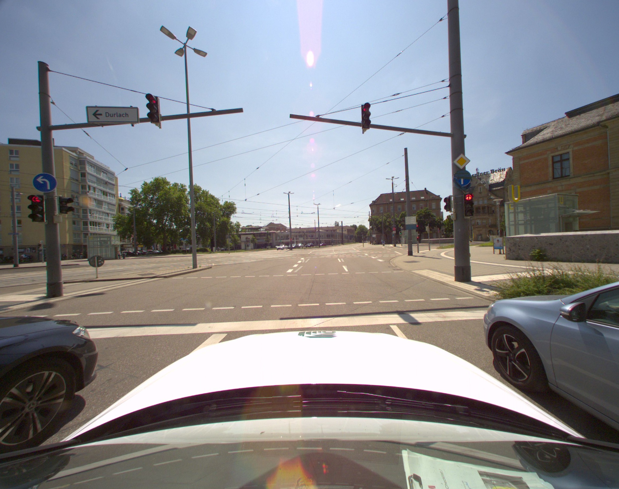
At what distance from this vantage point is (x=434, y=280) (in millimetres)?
9108

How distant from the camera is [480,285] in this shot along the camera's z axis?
24.9ft

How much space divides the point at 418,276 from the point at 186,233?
2613 inches

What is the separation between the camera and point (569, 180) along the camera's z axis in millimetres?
22817

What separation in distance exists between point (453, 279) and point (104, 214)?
76.7 meters

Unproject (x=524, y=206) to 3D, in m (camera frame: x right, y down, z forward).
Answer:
(17.33, -2.98, 19.03)

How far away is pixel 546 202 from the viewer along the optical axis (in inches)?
697

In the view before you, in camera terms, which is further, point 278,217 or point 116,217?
point 116,217

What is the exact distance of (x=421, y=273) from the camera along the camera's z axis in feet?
36.5

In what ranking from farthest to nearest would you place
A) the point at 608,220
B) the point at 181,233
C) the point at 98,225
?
the point at 181,233 → the point at 98,225 → the point at 608,220

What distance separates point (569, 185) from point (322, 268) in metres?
27.1

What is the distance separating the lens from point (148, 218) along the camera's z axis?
184 feet

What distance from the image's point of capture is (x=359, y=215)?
117 feet

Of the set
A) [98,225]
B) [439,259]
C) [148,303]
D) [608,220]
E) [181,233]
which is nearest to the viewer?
[148,303]

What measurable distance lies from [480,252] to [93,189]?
7634cm

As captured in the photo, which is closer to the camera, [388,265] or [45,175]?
[45,175]

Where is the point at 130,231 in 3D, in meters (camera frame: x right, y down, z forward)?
(-42.88, -2.63, 54.21)

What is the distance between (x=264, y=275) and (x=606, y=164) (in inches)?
1239

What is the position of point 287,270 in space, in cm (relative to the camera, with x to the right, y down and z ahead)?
(-157, 161, 1391)

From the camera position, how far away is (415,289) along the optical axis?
737cm

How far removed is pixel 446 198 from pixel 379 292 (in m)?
4.56

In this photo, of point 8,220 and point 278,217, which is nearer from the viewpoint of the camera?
point 278,217

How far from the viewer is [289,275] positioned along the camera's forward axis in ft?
37.9
